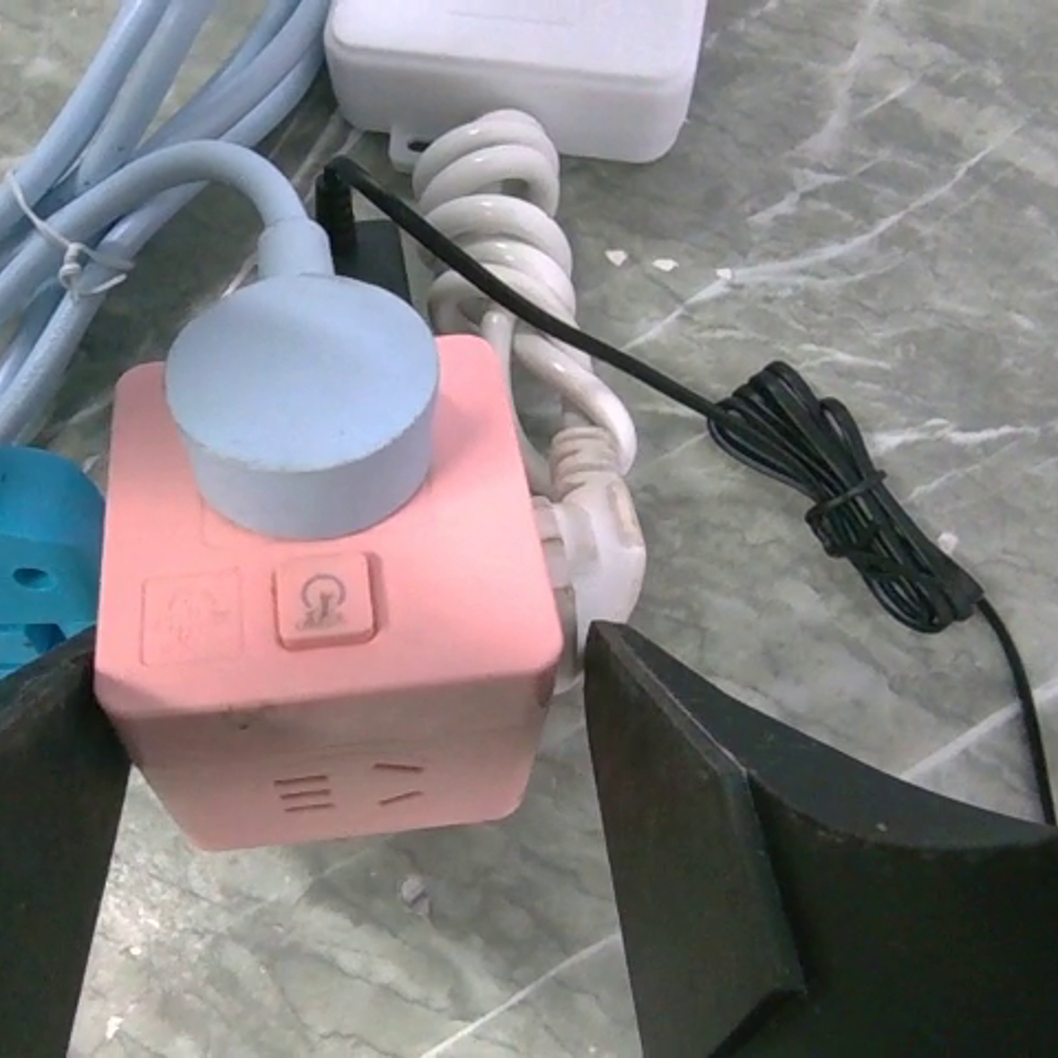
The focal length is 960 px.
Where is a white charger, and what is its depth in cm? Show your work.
Location: (437, 60)
Opposite edges: (333, 83), (693, 83)
Size in pixels = 693 - 333 = 360 px
Real size: about 7.9 cm
Depth = focal length * real size / size in pixels = 960 * 7.9 / 360 = 21.1 cm
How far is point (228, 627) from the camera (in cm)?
12.0
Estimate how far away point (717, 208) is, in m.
0.217
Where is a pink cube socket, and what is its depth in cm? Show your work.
Location: (327, 671)
Opposite edges: (99, 614), (545, 575)
Size in pixels = sqrt((545 - 99)^2 + (614 - 575)^2) = 448 px
Real size: about 5.7 cm
Depth = focal length * real size / size in pixels = 960 * 5.7 / 448 = 12.2 cm
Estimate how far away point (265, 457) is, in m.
0.114
